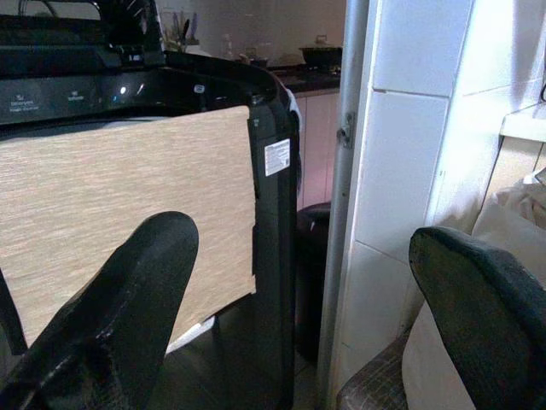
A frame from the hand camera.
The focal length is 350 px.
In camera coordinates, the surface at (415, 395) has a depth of 44.5 cm.
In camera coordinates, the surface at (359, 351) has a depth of 72.6 cm.
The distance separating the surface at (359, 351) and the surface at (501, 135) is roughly 49.9 cm.
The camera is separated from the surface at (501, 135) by 60.3 cm.
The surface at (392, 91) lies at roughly 49.3 cm from the camera.
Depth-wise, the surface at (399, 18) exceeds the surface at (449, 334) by 36.8 cm.
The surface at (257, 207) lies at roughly 52.3 cm from the camera.
